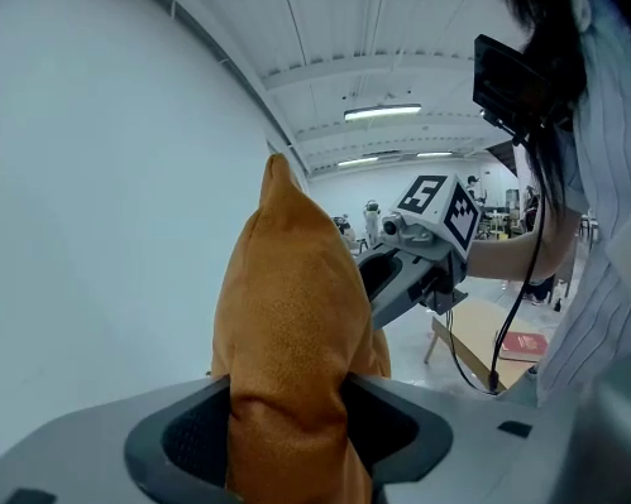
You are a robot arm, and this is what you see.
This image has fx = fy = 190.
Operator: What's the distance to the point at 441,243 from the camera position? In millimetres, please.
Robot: 181
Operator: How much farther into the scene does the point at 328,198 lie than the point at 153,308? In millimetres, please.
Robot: 5628
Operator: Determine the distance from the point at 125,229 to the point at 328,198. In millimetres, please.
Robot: 5973
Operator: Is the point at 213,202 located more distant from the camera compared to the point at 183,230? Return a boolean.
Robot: true
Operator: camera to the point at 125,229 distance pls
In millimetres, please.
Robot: 412
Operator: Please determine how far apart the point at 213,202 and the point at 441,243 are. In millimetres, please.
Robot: 1020
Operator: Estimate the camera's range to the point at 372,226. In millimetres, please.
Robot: 5645
